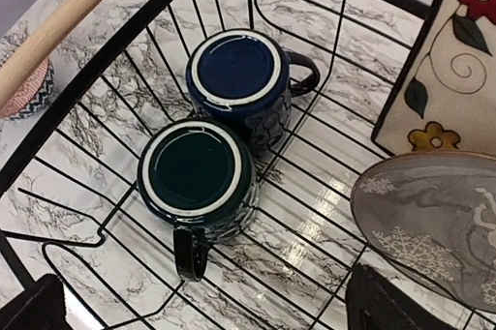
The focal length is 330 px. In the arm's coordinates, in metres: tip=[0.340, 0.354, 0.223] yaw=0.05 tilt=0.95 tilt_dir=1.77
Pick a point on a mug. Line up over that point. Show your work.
Mug: at (196, 172)
Where the gripper would land: (249, 288)
Offset right in the image ≈ -0.025 m
Offset up in the image ≈ 0.079 m
Image right, in the arm's axes = (cos(yaw), sin(yaw)) = (cos(0.05), sin(0.05)) = (0.999, 0.050)
Image up, in the arm's axes = (-sin(yaw), cos(yaw)) = (-0.050, 0.999)
Move = offset right × image right + offset up × image up = -0.025 × (0.999, 0.050) + 0.079 × (-0.050, 0.999) = (-0.029, 0.078) m
Goal = tip + move = (0.340, 0.354) + (-0.029, 0.078) = (0.311, 0.432) m
Distance to move = √((-0.029)² + 0.078²) = 0.083 m
Lined up before moving (within 0.02 m)? 0.083 ≥ 0.02, so no
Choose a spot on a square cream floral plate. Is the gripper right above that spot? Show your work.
Square cream floral plate: at (452, 99)
Where the gripper would land: (249, 288)
Offset right in the image ≈ 0.176 m
Offset up in the image ≈ 0.113 m
Image right, in the arm's axes = (cos(yaw), sin(yaw)) = (cos(0.05), sin(0.05)) = (0.999, 0.050)
Image up, in the arm's axes = (-sin(yaw), cos(yaw)) = (-0.050, 0.999)
Move = offset right × image right + offset up × image up = 0.176 × (0.999, 0.050) + 0.113 × (-0.050, 0.999) = (0.170, 0.122) m
Goal = tip + move = (0.340, 0.354) + (0.170, 0.122) = (0.510, 0.476) m
Distance to move = √(0.170² + 0.122²) = 0.209 m
Lined up (within 0.02 m)? 0.209 ≥ 0.02, so no
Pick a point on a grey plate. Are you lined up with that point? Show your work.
Grey plate: at (439, 211)
Where the gripper would land: (249, 288)
Offset right in the image ≈ 0.137 m
Offset up in the image ≈ 0.033 m
Image right, in the arm's axes = (cos(yaw), sin(yaw)) = (cos(0.05), sin(0.05)) = (0.999, 0.050)
Image up, in the arm's axes = (-sin(yaw), cos(yaw)) = (-0.050, 0.999)
Move = offset right × image right + offset up × image up = 0.137 × (0.999, 0.050) + 0.033 × (-0.050, 0.999) = (0.135, 0.040) m
Goal = tip + move = (0.340, 0.354) + (0.135, 0.040) = (0.475, 0.394) m
Distance to move = √(0.135² + 0.040²) = 0.141 m
Lined up (within 0.02 m)? 0.141 ≥ 0.02, so no
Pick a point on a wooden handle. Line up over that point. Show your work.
Wooden handle: at (39, 45)
Where the gripper would land: (249, 288)
Offset right in the image ≈ -0.106 m
Offset up in the image ≈ 0.136 m
Image right, in the arm's axes = (cos(yaw), sin(yaw)) = (cos(0.05), sin(0.05)) = (0.999, 0.050)
Image up, in the arm's axes = (-sin(yaw), cos(yaw)) = (-0.050, 0.999)
Move = offset right × image right + offset up × image up = -0.106 × (0.999, 0.050) + 0.136 × (-0.050, 0.999) = (-0.113, 0.131) m
Goal = tip + move = (0.340, 0.354) + (-0.113, 0.131) = (0.227, 0.485) m
Distance to move = √((-0.113)² + 0.131²) = 0.173 m
Lined up before moving (within 0.02 m)? 0.173 ≥ 0.02, so no
